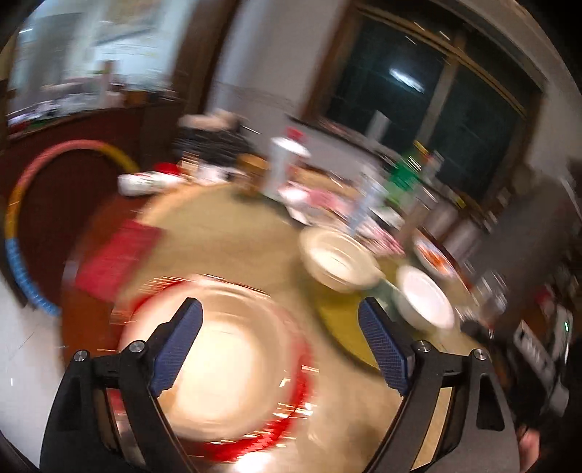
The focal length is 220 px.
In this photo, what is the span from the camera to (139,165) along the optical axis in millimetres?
1156

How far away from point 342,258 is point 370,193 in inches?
6.71

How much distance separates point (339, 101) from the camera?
1542 mm

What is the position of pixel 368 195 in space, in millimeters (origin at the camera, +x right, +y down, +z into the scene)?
(207, -101, 491)

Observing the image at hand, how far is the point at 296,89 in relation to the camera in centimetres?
146.7

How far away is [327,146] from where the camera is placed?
1619 mm

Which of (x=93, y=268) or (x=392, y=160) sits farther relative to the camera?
(x=392, y=160)

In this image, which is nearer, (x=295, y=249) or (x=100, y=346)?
(x=100, y=346)

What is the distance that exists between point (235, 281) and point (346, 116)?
68.07 inches

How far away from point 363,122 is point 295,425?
6.277 feet

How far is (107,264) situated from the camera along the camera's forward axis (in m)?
0.276

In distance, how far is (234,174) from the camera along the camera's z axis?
653 millimetres

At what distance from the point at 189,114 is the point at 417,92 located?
1.800 metres

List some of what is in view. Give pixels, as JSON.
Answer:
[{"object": "cream plate", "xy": [218, 364]}]

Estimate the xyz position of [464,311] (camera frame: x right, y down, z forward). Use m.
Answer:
(0.508, 0.201, 0.439)

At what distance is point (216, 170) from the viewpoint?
648 millimetres

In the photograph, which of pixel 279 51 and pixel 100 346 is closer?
pixel 100 346

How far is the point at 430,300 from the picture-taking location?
0.408 m
